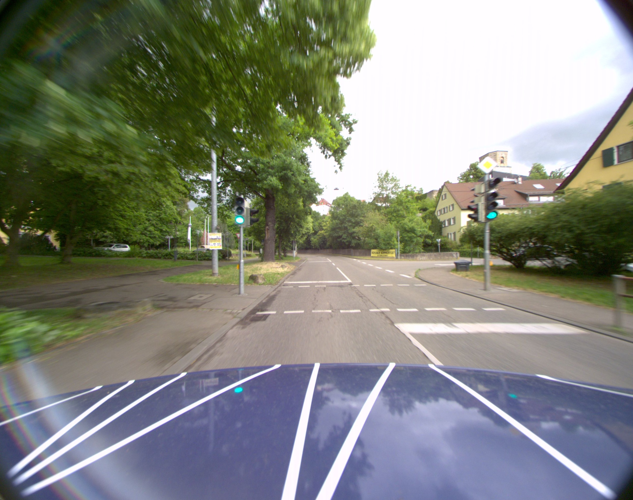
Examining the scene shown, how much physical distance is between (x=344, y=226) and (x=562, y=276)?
33.0m

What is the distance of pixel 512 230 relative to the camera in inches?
431

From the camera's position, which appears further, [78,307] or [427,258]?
[427,258]

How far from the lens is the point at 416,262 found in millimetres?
26613

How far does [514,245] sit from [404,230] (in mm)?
21091

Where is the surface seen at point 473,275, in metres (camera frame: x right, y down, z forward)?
(8.50, 1.24, 12.10)

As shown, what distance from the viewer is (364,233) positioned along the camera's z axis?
33.1m

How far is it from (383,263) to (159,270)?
2114 cm

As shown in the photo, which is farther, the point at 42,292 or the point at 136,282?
the point at 136,282

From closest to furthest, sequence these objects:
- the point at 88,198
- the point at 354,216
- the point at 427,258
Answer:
the point at 88,198 < the point at 427,258 < the point at 354,216

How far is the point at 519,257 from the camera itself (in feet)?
41.9

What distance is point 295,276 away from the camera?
1428 centimetres

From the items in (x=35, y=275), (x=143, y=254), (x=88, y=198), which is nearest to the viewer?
(x=35, y=275)

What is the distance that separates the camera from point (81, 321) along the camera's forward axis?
4.63 meters

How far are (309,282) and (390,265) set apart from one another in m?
13.2

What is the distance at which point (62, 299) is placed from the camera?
698cm

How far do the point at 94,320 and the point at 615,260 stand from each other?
668 inches

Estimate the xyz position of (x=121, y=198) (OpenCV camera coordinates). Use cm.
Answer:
(-786, -215, 887)

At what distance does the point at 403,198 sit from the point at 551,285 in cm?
3126

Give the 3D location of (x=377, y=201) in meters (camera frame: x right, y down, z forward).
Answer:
(12.60, -10.78, 46.70)

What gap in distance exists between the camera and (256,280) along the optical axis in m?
9.69

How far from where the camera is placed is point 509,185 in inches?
1611

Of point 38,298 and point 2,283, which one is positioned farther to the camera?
point 2,283
